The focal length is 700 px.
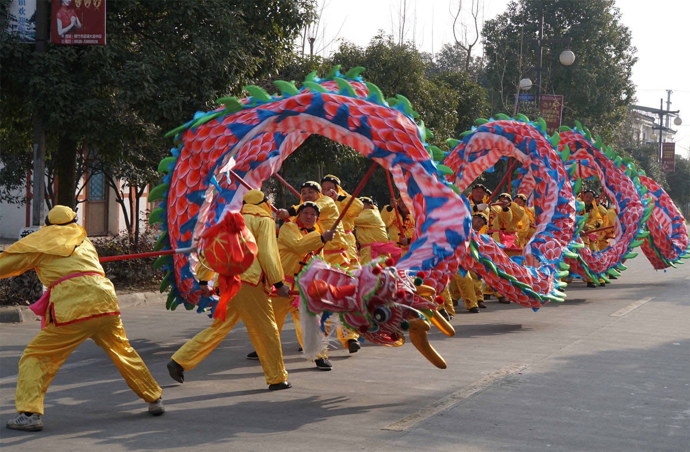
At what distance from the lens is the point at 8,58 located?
10.2 meters

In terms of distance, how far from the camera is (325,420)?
533 cm

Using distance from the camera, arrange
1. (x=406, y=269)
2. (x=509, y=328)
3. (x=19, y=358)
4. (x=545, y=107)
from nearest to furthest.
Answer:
(x=406, y=269) → (x=19, y=358) → (x=509, y=328) → (x=545, y=107)

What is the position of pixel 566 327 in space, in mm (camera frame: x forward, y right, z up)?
(9578, 3016, -1385)

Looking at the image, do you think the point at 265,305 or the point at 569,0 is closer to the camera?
the point at 265,305

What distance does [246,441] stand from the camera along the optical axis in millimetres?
4762

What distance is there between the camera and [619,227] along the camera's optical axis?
14266mm

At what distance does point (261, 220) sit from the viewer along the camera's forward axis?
6.26 meters

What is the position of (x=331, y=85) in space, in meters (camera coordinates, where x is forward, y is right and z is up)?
(7.92, -0.15, 1.58)

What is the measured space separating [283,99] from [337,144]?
23.2ft

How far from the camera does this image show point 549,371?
691 cm

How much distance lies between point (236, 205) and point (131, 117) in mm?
3949

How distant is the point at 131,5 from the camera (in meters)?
10.8

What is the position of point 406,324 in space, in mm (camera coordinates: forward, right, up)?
(5199, 457, -727)

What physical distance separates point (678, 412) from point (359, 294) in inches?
109

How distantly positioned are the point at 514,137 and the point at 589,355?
455cm

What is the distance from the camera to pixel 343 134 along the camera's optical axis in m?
6.74

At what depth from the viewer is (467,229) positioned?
634 cm

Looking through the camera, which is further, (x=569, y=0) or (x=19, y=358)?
(x=569, y=0)

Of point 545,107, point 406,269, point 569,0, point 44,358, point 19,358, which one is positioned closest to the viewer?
point 44,358

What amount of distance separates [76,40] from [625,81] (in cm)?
2546

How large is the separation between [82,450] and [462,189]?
8.60m

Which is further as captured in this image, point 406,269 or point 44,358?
point 406,269
